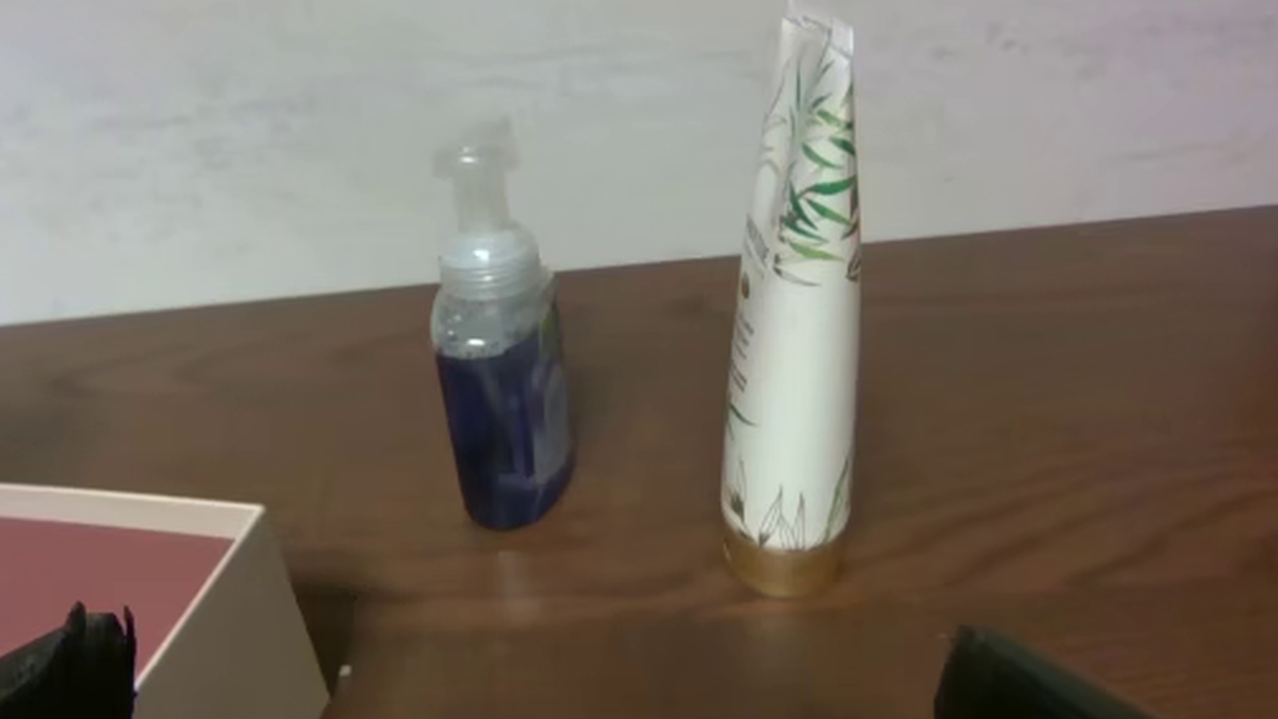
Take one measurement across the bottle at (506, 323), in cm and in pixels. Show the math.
True size ≈ 5.4 cm
Opposite edges: (431, 332), (556, 318)
Size in the image = √((556 - 431)² + (332 - 318)²) = 126 px
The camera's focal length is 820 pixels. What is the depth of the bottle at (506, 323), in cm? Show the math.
Distance = focal length × true size / size in the image = 820 × 5.4 / 126 = 35.1 cm
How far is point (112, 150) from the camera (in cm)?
55.0
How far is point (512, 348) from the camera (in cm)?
33.0
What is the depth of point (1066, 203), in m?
0.577
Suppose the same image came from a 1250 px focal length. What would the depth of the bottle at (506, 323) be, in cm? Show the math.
Distance = focal length × true size / size in the image = 1250 × 5.4 / 126 = 53.6 cm
